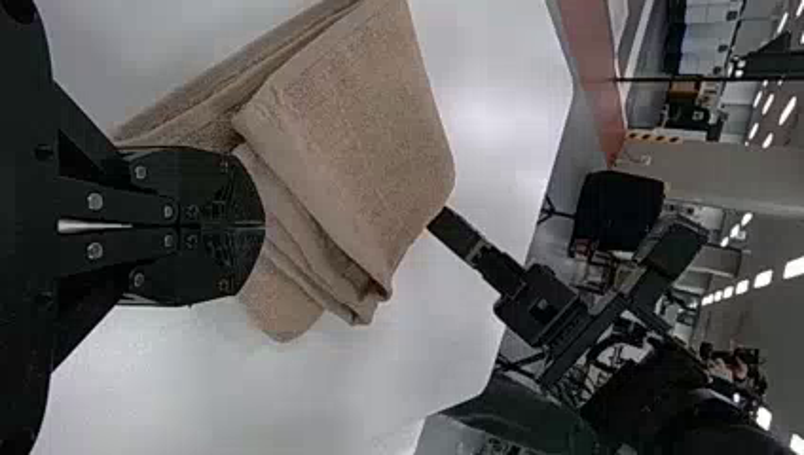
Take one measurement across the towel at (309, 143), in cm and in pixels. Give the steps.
True size: about 19.3 cm
Opposite edges: (247, 48), (393, 273)
Size in pixels = sqrt((393 - 247)^2 + (273 - 48)^2) = 268 px
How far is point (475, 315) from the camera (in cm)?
61.9
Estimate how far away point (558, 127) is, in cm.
74.5
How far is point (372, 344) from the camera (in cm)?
40.8
